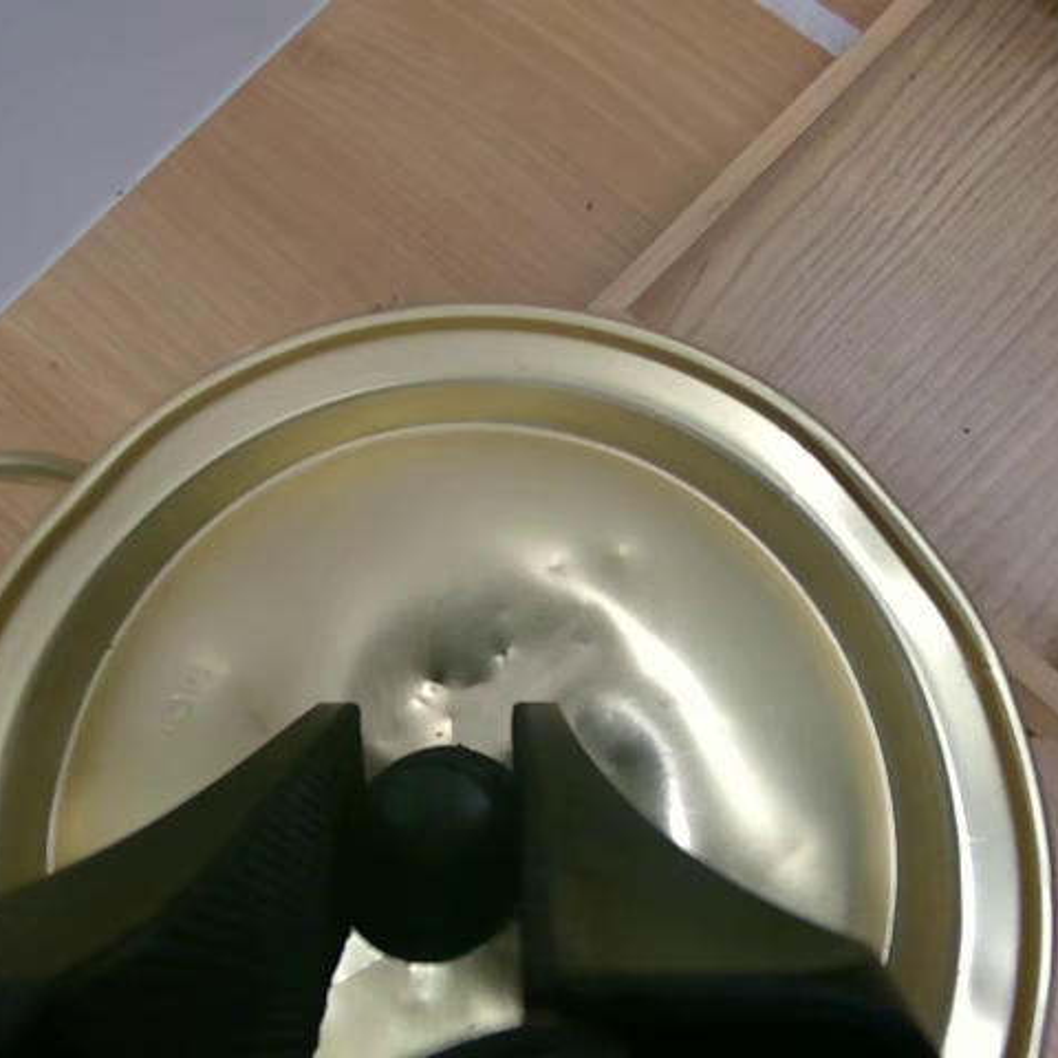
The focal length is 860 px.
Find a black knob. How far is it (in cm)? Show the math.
Position in the image: (437, 849)
Edges: (434, 748), (434, 962)
Size in pixels = 962 - 748 = 214 px
Actual size ≈ 2.7 cm
Distance from the camera = focal length * actual size / size in pixels = 860 * 2.7 / 214 = 10.9 cm
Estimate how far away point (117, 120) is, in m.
0.282
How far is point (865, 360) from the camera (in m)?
0.236
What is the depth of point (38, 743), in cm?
13.6
